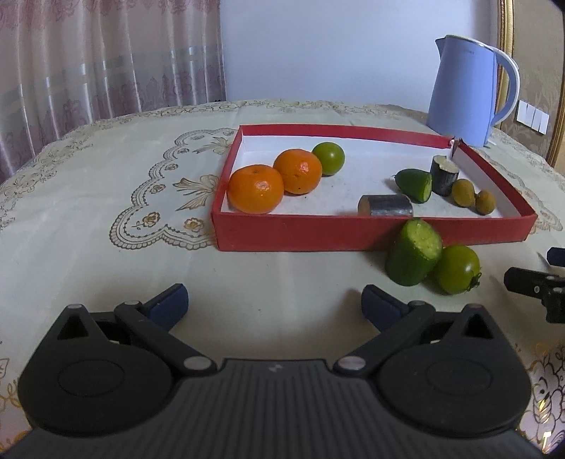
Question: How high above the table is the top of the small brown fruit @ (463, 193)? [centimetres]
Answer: 2.7 centimeters

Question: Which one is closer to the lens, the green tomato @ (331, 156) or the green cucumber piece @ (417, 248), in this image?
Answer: the green cucumber piece

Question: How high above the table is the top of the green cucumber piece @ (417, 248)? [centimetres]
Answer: 3.5 centimeters

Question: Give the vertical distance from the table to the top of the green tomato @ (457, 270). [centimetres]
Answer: 2.8 centimeters

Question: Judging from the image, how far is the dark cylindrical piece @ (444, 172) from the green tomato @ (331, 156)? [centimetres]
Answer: 12.6 centimeters

